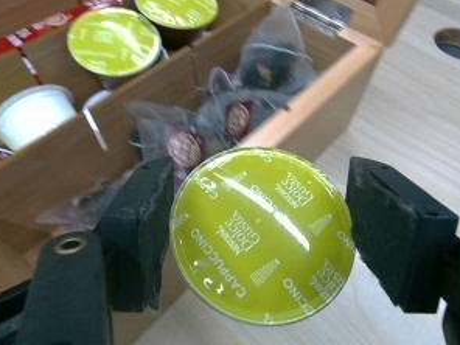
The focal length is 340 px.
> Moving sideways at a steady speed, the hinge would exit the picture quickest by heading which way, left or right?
Right
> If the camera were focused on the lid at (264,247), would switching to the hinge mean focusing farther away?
Yes
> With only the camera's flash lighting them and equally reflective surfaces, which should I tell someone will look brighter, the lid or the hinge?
The lid
